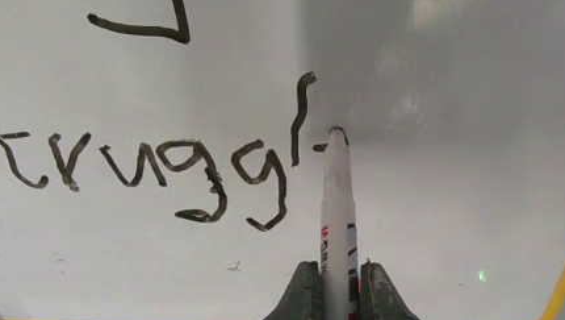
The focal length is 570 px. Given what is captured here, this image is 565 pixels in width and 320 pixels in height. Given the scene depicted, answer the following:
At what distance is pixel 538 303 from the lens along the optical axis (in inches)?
8.75

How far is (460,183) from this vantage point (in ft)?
0.616

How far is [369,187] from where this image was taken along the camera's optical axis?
19.4 cm

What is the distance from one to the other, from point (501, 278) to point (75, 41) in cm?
17.3

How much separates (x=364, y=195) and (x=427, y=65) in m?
0.054

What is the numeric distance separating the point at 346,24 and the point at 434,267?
0.107 meters

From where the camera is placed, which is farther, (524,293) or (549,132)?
(524,293)

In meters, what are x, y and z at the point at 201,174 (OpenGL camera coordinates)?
(-0.027, -0.005, -0.200)

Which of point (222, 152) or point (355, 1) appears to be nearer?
point (355, 1)

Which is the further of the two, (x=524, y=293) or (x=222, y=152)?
(x=524, y=293)

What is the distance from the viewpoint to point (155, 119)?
18.7 cm

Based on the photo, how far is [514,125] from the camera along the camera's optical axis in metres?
0.171

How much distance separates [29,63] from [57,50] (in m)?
0.011

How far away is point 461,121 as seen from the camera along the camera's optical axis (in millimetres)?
173

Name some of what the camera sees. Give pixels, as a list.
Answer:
- marker (335, 188)

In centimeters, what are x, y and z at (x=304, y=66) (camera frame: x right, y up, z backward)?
(0.7, 2.7, -16.8)

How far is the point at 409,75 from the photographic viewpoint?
16.5 cm

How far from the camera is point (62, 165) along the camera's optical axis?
20.4 cm
